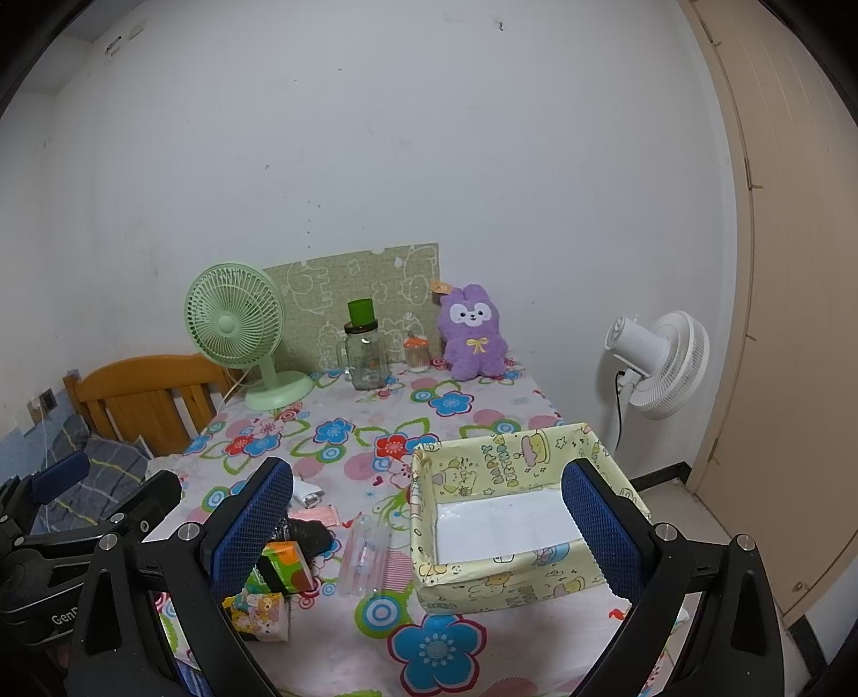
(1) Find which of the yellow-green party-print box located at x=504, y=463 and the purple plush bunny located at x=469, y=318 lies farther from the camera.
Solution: the purple plush bunny
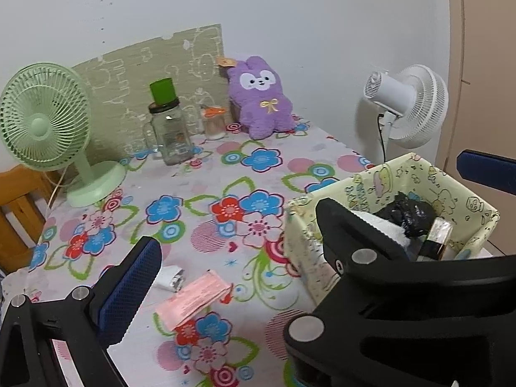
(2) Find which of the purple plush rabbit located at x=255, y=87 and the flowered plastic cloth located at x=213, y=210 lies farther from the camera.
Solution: the purple plush rabbit
